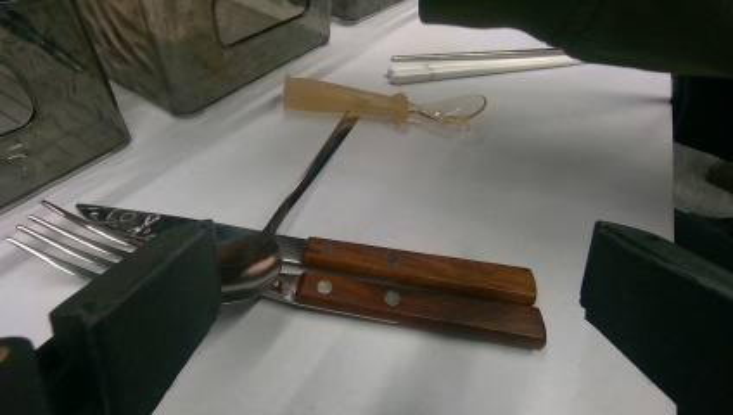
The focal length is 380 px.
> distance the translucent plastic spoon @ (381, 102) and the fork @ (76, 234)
6.9 inches
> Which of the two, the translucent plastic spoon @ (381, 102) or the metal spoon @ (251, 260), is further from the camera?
the translucent plastic spoon
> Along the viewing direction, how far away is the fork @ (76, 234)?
6.2 inches
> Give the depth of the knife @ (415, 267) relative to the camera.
6.1 inches
